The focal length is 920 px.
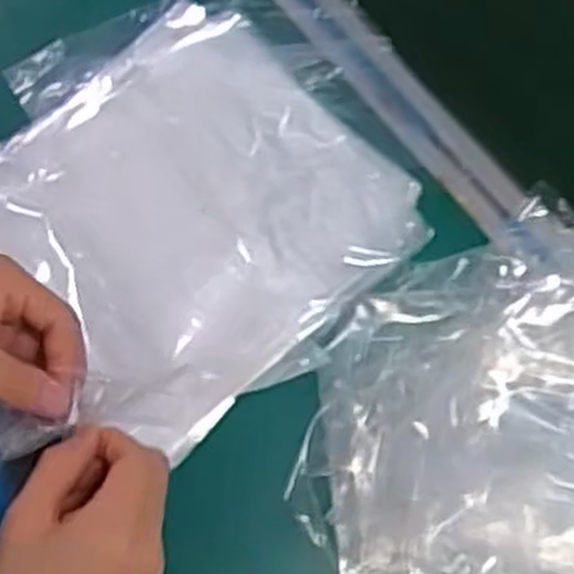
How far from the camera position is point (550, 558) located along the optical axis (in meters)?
0.54

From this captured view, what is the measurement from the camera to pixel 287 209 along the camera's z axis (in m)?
0.62

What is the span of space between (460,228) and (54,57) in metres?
0.31

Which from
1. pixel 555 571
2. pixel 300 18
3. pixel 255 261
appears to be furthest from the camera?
pixel 300 18

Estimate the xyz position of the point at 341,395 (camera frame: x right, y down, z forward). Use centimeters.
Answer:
(3.3, 6.6, 56.7)

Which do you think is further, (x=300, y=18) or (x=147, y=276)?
(x=300, y=18)

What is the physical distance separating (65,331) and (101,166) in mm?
168

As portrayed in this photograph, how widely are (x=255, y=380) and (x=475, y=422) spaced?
0.14 meters

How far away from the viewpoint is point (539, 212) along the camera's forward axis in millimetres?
614

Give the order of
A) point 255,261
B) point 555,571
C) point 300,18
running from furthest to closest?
point 300,18 → point 255,261 → point 555,571

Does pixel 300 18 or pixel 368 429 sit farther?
pixel 300 18

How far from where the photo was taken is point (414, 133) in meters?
0.64

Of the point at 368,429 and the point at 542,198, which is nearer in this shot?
the point at 368,429

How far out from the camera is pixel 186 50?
0.64 meters

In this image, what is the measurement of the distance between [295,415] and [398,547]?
0.316 ft

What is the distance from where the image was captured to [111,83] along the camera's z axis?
632mm

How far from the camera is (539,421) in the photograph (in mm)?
566

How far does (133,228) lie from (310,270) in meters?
0.12

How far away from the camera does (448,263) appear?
1.973 feet

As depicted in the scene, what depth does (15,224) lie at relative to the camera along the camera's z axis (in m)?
0.59

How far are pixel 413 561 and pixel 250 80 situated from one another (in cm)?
33.2

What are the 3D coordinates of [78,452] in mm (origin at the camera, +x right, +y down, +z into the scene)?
(-106, 83, 468)

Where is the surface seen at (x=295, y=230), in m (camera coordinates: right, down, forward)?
(0.005, -0.038, 0.610)
